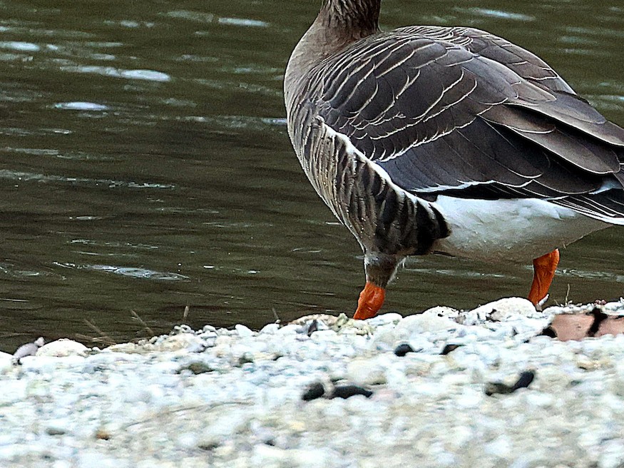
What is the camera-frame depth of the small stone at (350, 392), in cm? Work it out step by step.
Edge pixels: (329, 394), (373, 392)
True size parallel to the image plane ≈ 12.7 cm
Apparent size = √((373 − 329)² + (394 − 392)²) = 44 px
Focal length ≈ 3520 px
Distance = focal length × true size / apparent size = 3520 × 12.7 / 44 = 1016.0 cm
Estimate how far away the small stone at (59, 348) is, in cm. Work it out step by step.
Edge pixels: (36, 352), (89, 349)
True size parallel to the image plane ≈ 18.7 cm
Apparent size = √((89 − 36)² + (352 − 349)²) = 53 px
Distance = focal length × true size / apparent size = 3520 × 18.7 / 53 = 1242.0 cm
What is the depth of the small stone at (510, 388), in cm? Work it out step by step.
Edge pixels: (485, 393), (535, 376)
True size parallel to the image plane ≈ 15.1 cm
Apparent size = √((535 − 485)² + (393 − 376)²) = 53 px
Distance = focal length × true size / apparent size = 3520 × 15.1 / 53 = 1002.9 cm
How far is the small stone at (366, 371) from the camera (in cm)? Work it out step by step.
Edge pixels: (346, 373), (384, 372)
True size parallel to the image plane ≈ 11.5 cm
Apparent size = √((384 − 346)² + (373 − 372)²) = 38 px
Distance = focal length × true size / apparent size = 3520 × 11.5 / 38 = 1065.3 cm
